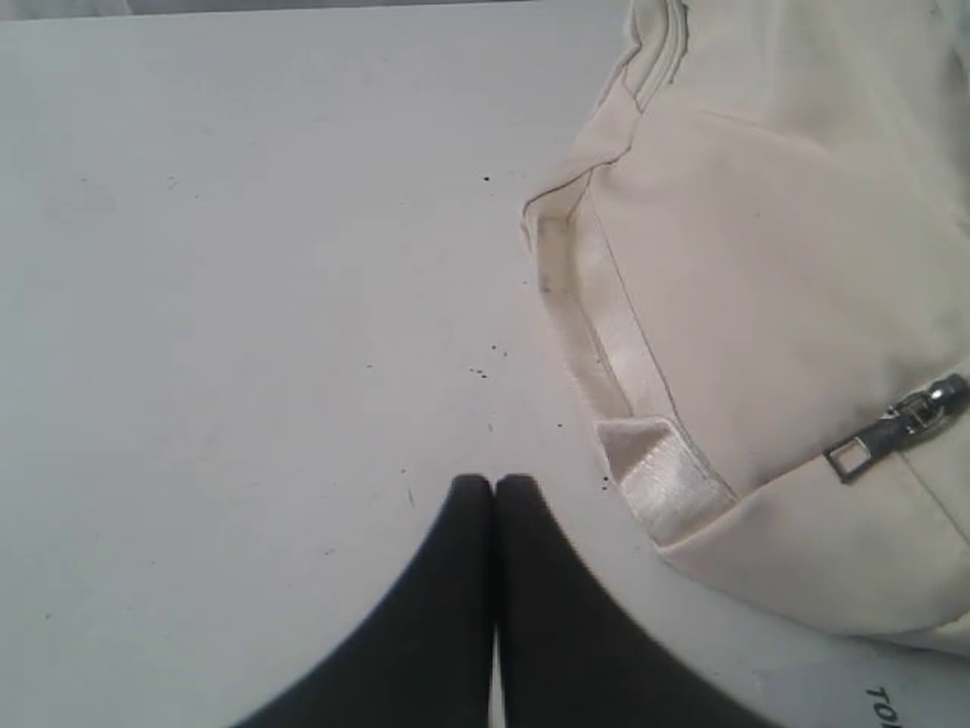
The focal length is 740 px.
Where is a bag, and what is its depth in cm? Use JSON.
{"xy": [749, 228], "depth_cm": 27.4}
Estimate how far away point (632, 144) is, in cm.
35.9
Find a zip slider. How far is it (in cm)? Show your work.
Location: (914, 417)
Edge pixels: (890, 409), (912, 445)
Span in the image = sqrt((912 - 890)^2 + (445 - 409)^2) = 42 px
Real span: about 1.1 cm
Distance = focal length * real span / span in the image = 740 * 1.1 / 42 = 19.4 cm
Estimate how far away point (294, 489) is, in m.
0.284
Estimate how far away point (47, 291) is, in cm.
38.3
